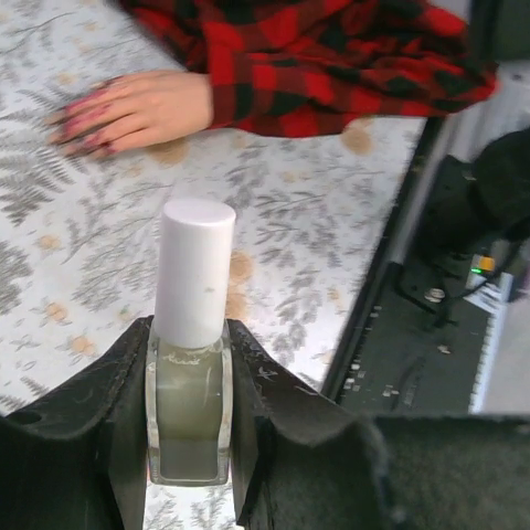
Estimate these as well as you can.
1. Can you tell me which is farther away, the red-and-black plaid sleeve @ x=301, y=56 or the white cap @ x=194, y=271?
red-and-black plaid sleeve
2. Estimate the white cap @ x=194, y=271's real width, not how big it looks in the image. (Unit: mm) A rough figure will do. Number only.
15
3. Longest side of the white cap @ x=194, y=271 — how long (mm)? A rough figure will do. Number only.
33
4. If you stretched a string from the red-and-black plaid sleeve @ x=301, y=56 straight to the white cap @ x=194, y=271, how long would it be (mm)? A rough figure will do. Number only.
476
